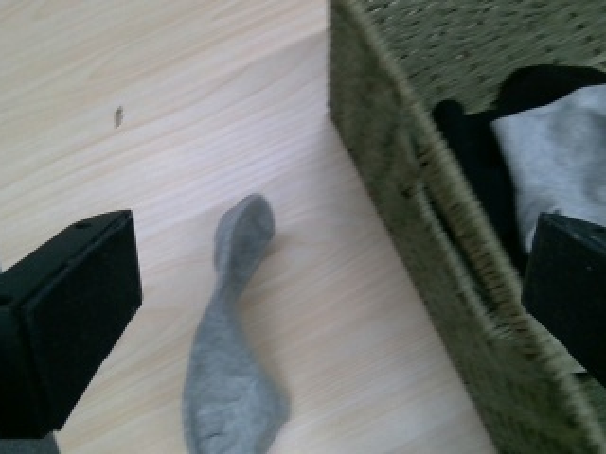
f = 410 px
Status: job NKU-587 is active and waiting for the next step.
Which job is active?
The active job is NKU-587.
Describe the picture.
A grey sock lies on a pale wood-grain surface beside a green woven-look basket holding black and grey fabric, with dark gripper fingers at the edges.
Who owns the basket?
I can't tell who owns the basket from a photo.
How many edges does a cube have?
A cube has 12 edges.
Please give distance of pixel <44, 150> from the grey sock located at <233, 354>. (in inches)
7.8 inches
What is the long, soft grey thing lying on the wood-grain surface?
A grey sock
